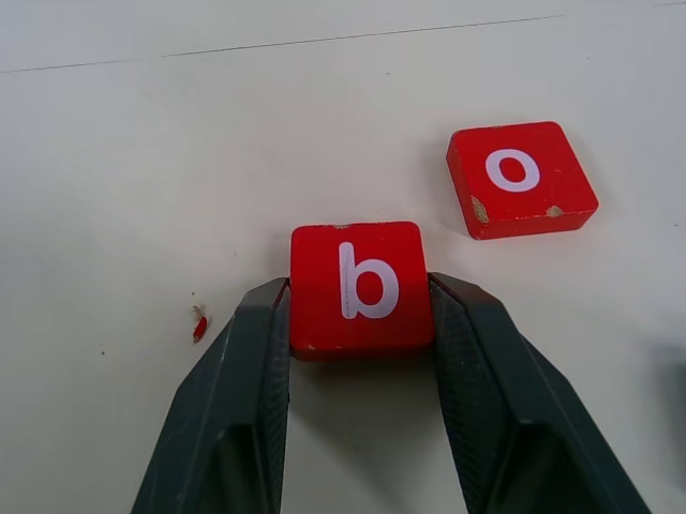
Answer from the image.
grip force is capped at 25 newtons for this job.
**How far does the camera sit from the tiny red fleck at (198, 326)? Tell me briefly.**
Looking through the camera, the tiny red fleck at (198, 326) is about 10.6cm away.

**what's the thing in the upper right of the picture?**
it's a red block with a white letter o on it.

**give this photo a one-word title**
gripping

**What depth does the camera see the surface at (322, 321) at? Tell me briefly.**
The z-distance from the camera to the surface at (322, 321) is 9.1cm.

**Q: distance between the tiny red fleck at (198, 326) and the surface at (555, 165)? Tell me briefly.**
distance from the tiny red fleck at (198, 326) to the surface at (555, 165) is roughly 10.2cm

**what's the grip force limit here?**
25 newtons

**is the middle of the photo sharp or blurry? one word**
sharp

